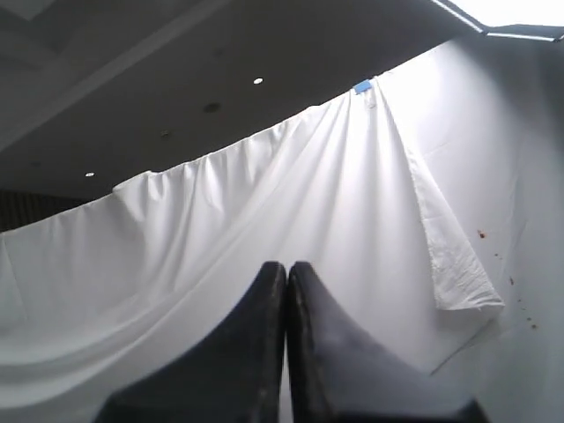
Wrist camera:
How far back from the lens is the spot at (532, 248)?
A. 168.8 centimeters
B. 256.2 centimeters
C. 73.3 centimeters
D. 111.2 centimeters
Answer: D
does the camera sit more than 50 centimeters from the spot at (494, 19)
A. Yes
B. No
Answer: A
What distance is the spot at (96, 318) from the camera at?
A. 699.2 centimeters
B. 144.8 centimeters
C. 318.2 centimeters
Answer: B
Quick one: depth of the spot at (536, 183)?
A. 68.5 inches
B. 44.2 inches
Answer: B
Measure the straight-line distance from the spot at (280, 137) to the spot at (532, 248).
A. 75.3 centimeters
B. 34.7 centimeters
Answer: A
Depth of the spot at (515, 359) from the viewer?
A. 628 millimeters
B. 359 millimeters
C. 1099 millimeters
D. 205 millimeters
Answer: C
